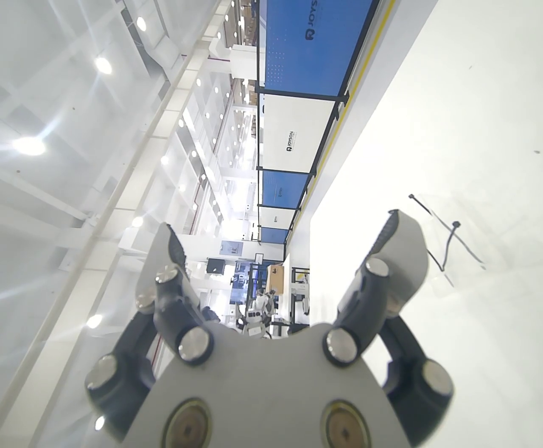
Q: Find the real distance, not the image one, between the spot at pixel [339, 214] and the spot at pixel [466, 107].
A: 0.42 m.
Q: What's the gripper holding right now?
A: Nothing, the jaws are open and empty.
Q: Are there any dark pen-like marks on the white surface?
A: Yes, there are a few dark strokes on the white surface at the right.
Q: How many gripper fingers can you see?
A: There are two gripper fingers in view.
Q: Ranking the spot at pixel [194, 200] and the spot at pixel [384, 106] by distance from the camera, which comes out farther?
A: The spot at pixel [194, 200].
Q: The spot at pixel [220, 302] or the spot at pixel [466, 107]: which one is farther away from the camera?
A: The spot at pixel [220, 302].
